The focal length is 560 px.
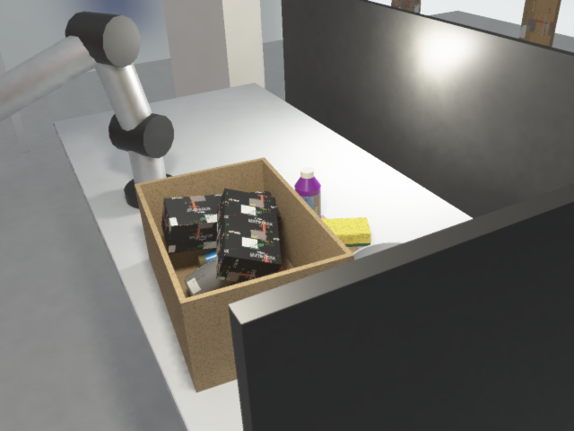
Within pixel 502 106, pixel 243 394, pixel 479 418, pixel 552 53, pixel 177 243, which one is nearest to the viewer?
pixel 243 394

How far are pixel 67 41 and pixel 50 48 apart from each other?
39mm

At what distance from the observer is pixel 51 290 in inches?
90.82

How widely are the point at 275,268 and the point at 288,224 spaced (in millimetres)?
173

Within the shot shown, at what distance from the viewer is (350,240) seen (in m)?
1.135

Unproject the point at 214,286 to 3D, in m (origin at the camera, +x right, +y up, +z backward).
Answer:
(-0.126, -0.125, -0.982)

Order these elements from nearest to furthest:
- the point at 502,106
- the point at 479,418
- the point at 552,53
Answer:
the point at 479,418 < the point at 552,53 < the point at 502,106

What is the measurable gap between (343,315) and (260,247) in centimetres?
54.9

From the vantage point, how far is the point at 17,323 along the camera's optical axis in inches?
84.16

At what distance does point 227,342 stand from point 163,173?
617 millimetres

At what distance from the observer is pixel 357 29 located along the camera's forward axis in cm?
164.4

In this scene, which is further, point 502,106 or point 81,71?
point 502,106

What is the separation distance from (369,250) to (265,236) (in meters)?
0.205

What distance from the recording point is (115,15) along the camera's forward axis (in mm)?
1080

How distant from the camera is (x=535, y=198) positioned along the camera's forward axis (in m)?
0.433

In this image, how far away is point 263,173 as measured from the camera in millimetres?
1136

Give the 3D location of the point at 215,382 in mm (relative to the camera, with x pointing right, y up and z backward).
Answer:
(-106, -248, -838)

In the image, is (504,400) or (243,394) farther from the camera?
(504,400)

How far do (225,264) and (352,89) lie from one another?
40.67 inches

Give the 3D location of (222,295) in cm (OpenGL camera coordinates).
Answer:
(-8.8, -11.0, -76.7)

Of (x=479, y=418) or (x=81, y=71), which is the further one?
(x=81, y=71)

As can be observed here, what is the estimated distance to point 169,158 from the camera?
1.550 metres

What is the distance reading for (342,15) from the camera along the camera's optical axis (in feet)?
5.565
